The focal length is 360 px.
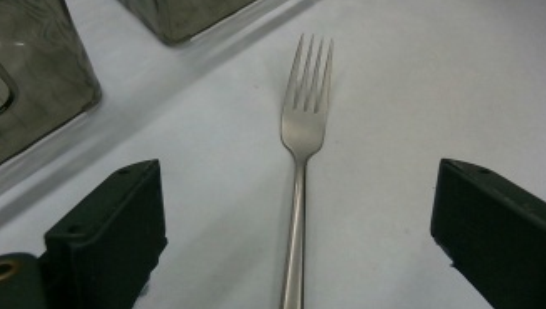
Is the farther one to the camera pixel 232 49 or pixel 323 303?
pixel 232 49

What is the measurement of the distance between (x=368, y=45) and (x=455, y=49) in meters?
0.061

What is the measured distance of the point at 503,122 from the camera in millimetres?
214

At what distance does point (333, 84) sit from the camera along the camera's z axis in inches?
8.28

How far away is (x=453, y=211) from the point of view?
0.295ft

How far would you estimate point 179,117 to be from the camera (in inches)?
7.36

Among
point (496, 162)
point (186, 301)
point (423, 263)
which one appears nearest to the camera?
point (186, 301)

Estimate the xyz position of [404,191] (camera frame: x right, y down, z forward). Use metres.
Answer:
(0.067, 0.019, 0.185)

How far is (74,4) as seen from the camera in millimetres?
212

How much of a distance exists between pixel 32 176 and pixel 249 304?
0.113 m

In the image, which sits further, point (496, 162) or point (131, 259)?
point (496, 162)

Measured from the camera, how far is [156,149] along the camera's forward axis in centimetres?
17.7

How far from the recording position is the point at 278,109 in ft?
0.648

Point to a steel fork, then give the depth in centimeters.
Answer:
(301, 129), 19.3 centimeters

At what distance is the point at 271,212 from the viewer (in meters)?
0.170

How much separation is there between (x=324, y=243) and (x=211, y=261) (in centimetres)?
5.2

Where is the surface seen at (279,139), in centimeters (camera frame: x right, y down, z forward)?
(0.3, -0.8, 18.9)

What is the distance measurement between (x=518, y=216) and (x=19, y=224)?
0.580ft
